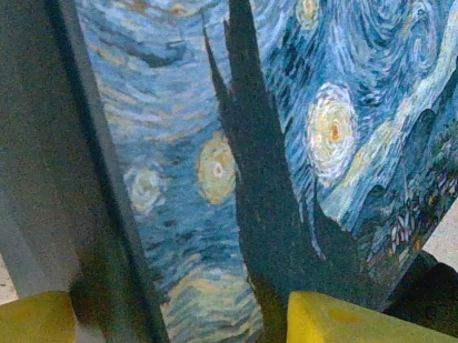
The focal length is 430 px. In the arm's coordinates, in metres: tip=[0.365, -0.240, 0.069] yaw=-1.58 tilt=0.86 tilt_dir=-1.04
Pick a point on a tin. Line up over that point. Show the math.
Tin: pixel (284, 90)
Going straight down, the gripper lands at: (178, 314)
Gap right in the image: about 0.011 m
Gap up in the image: about 0.047 m
Image right, in the arm's axes = (cos(yaw), sin(yaw)) = (cos(-1.58), sin(-1.58)) = (-0.009, -1.000)
Image up, in the arm's axes = (-sin(yaw), cos(yaw)) = (1.000, -0.009)
Move = gap right * image right + gap up * image up = 0.011 * (-0.009, -1.000) + 0.047 * (1.000, -0.009) = (0.047, -0.011) m
Goal = tip + move = (0.365, -0.240) + (0.047, -0.011) = (0.412, -0.251) m
Distance to move = sqrt(0.047^2 + (-0.011)^2) = 0.048 m
Lined up before moving (within 0.02 m)? 0.048 >= 0.02, so no
